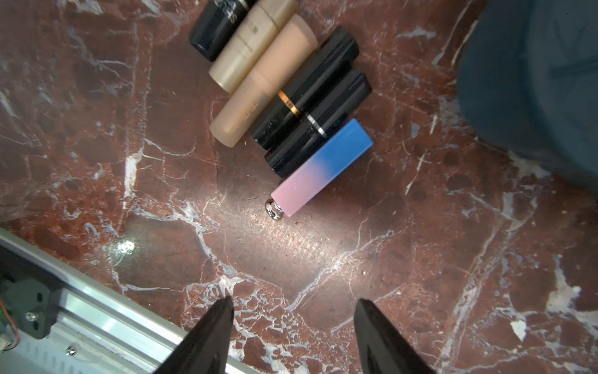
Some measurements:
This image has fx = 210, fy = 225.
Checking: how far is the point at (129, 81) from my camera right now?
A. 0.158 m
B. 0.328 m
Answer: A
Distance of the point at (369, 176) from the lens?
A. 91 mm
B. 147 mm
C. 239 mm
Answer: B
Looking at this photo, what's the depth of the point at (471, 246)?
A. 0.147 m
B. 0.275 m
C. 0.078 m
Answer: A
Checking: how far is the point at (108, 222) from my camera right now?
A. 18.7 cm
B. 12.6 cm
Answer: A
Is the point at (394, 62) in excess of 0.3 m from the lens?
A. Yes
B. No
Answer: B
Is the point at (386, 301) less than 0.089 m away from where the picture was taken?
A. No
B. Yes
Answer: A
